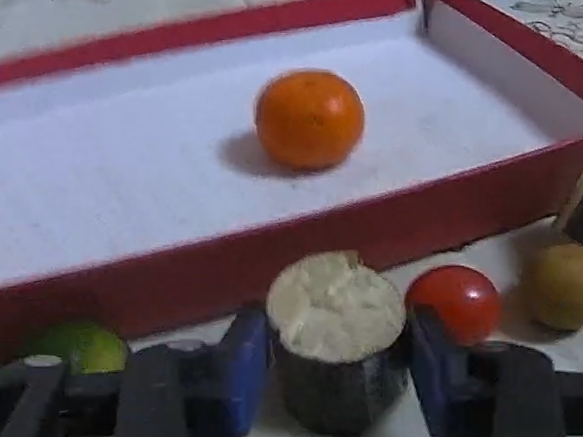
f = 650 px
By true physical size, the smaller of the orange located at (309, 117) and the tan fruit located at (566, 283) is the tan fruit.
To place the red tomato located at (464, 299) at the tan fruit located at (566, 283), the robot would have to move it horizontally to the right in the image.
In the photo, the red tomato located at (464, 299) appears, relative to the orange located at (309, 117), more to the right.
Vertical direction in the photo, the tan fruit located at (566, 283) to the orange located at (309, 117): up.
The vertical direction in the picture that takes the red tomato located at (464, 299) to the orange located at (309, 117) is up.
